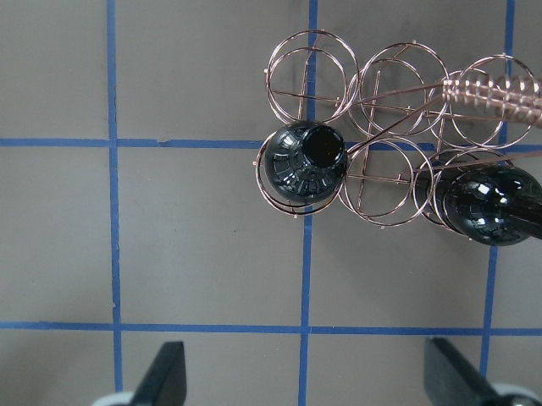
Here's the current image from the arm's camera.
1. Would you say the end effector should go up or down, in its camera view, to point directly at the bottle located at 306,158? Reply in plain English.
Up, as the camera sees it.
2. How far past the fingertips, in the pointing direction, is the bottle located at 306,158? Reply in plain English.
I'd say 82 mm.
